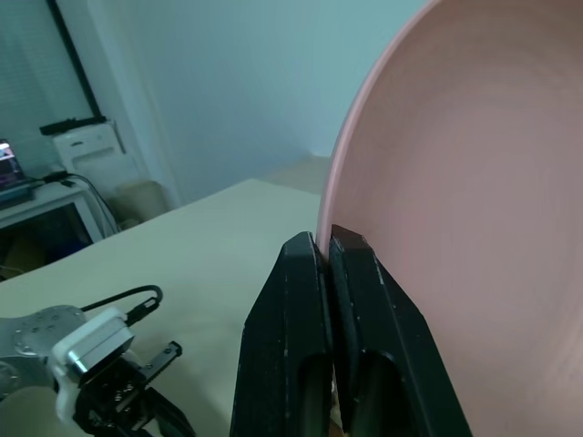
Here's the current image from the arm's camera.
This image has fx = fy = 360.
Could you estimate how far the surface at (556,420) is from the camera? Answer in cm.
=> 13.7
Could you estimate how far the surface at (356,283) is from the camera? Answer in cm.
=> 6.8
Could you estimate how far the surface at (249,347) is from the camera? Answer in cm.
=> 6.1
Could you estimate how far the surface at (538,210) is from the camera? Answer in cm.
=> 13.7
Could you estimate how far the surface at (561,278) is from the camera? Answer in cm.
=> 14.5
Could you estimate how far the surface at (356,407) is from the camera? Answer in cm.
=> 6.4
